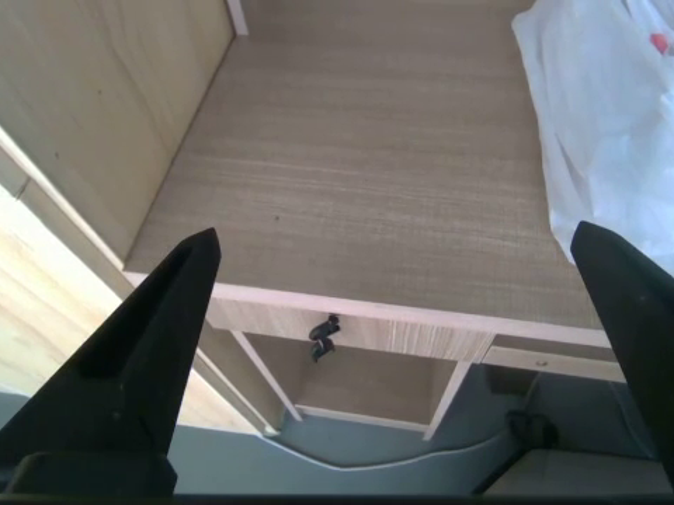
distance the bag seen at (x=646, y=155) and the surface at (x=252, y=371)
Round it.
=> Estimated: 0.62 m.
Could you check which is nearer to the camera, the bag seen at (x=646, y=155) or the surface at (x=417, y=282)?
=> The bag seen at (x=646, y=155), it seems.
Who's closer to the camera, the surface at (x=18, y=24) or the surface at (x=252, y=371)?
=> the surface at (x=18, y=24)
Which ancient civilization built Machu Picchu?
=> Machu Picchu was built by the Inca in the fifteenth century.
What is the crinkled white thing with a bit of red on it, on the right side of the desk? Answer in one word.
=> Bag
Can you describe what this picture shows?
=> A gripper with two black fingers is held above a wood-grain desk with a white plastic bag on its right side, and an open compartment and a cable on the floor are visible below.
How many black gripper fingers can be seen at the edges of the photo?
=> Two fingers
